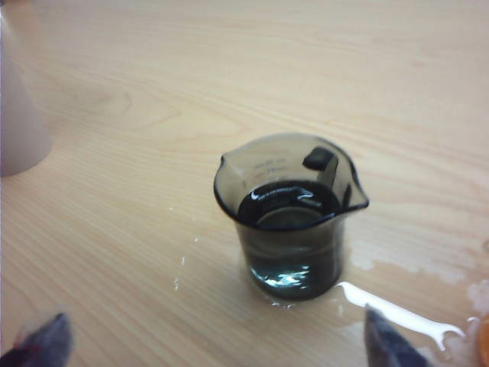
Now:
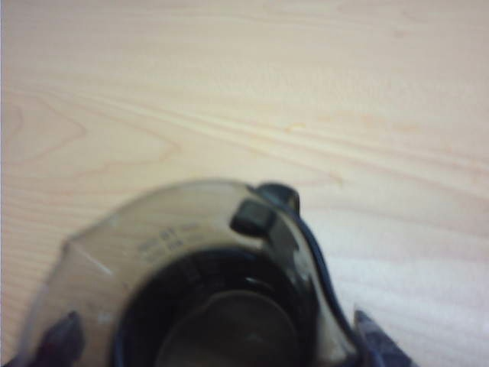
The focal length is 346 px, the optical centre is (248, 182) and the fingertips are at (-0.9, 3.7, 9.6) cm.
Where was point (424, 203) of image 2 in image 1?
[414, 173]
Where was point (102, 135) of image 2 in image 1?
[192, 116]
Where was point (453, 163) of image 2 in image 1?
[438, 151]
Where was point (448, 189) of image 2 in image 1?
[431, 166]
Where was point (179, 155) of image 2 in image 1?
[248, 133]
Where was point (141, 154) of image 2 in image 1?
[222, 130]
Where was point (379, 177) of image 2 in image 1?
[386, 156]
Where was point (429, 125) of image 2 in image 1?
[426, 127]
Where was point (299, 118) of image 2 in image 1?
[336, 115]
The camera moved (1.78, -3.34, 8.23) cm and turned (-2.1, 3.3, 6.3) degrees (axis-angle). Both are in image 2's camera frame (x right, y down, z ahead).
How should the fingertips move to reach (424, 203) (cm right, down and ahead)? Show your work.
In image 1: (414, 173)
Lens distortion: small
With the camera's turn undone = (414, 173) rotated by (2.1, -3.3, -6.3) degrees = (388, 144)
Shift in y = 144 - 203 = -59 px
Pixels from centre = 144 - 182 = -38 px
Depth = (focal length * move down - pixels from centre * move ahead) / shift = (346 * (-3.34) - (-38) * 8.23) / (-59) = (-1155.64 - (-312.74)) / (-59) = -842.9 / (-59) = 14.3 cm
Right of the camera = (x - centre x) * depth / focal length = (424 - 248) * 14.3 / 346 = 7.3 cm
Down from the camera = (y - centre y) * depth / focal length = (203 - 182) * 14.3 / 346 = 0.9 cm
From the fingertips = (right, down, depth) - fingertips = (7.3, 0.9, 14.3) - (-0.9, 3.7, 9.6) = (8.2, -2.8, 4.7) cm
Between the fingers? no
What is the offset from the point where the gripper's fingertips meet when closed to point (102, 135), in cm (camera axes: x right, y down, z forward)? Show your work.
In image 1: (192, 116)
Lens distortion: small
With the camera's turn undone = (192, 116) rotated by (2.1, -3.3, -6.3) degrees = (163, 110)
Shift in x = 163 - 102 = 61 px
Pixels from centre = 163 - 248 = -85 px
Depth = (focal length * move right - pixels from centre * move ahead) / shift = (346 * 1.78 - (-85) * 8.23) / 61 = (615.88 - (-699.55)) / 61 = 1315.43 / 61 = 21.6 cm
Right of the camera = (x - centre x) * depth / focal length = (102 - 248) * 21.6 / 346 = -9.1 cm
Down from the camera = (y - centre y) * depth / focal length = (135 - 182) * 21.6 / 346 = -2.9 cm
From the fingertips = (right, down, depth) - fingertips = (-9.1, -2.9, 21.6) - (-0.9, 3.7, 9.6) = (-8.2, -6.6, 12.0) cm
Between the fingers? no
